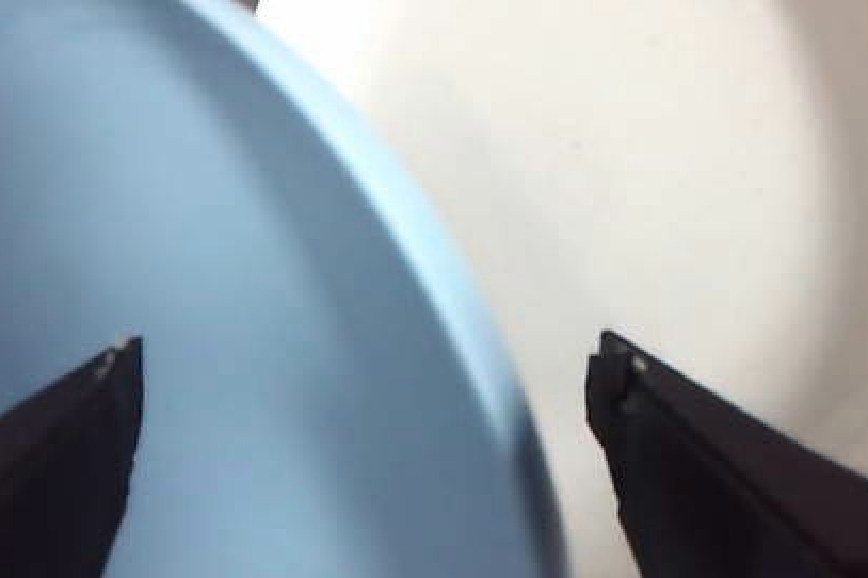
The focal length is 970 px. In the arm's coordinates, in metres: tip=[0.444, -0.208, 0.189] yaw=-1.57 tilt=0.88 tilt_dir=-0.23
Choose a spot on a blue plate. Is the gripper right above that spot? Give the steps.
Blue plate: at (205, 363)
Spot straight below the gripper: (311, 432)
Gap right in the picture ≈ -0.017 m
Gap up in the picture ≈ 0.016 m
Picture right, in the arm's axes = (cos(yaw), sin(yaw)) = (cos(-1.57), sin(-1.57)) = (0.001, -1.000)
Picture up, in the arm's axes = (-sin(yaw), cos(yaw)) = (1.000, 0.001)
Move = gap right × picture right + gap up × picture up = -0.017 × (0.001, -1.000) + 0.016 × (1.000, 0.001) = (0.016, 0.017) m
Target = tip + move = (0.444, -0.208) + (0.016, 0.017) = (0.460, -0.191) m
Distance to move = √(0.016² + 0.017²) = 0.023 m
Lined up (within 0.02 m)? 0.023 ≥ 0.02, so no
